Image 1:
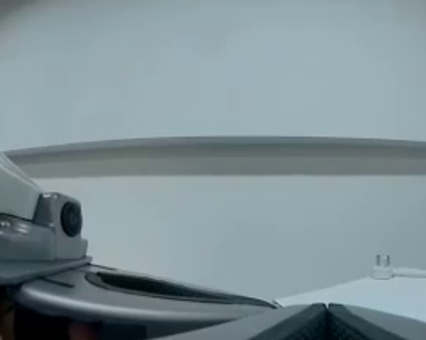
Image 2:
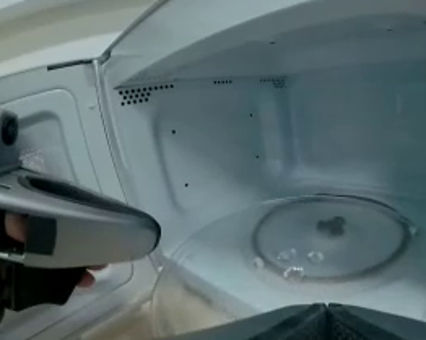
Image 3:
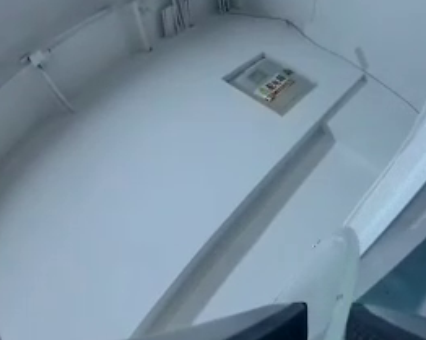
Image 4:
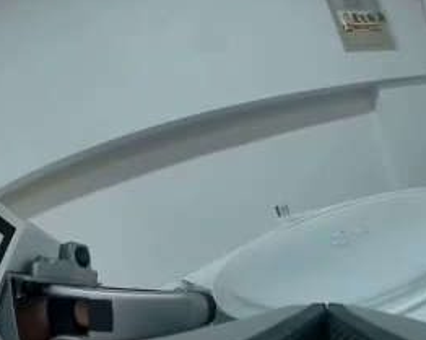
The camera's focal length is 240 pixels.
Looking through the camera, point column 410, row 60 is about 1.15 m away.
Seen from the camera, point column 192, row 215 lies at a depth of 1.23 m.
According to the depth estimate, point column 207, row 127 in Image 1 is 1.19 m from the camera.
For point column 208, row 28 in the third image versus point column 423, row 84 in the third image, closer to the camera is point column 423, row 84 in the third image.
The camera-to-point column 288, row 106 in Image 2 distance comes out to 0.39 m.
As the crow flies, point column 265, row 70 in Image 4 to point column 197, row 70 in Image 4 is 0.32 m.
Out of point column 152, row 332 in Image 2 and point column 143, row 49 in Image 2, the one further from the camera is point column 152, row 332 in Image 2.
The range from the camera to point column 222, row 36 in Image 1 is 1.27 m.
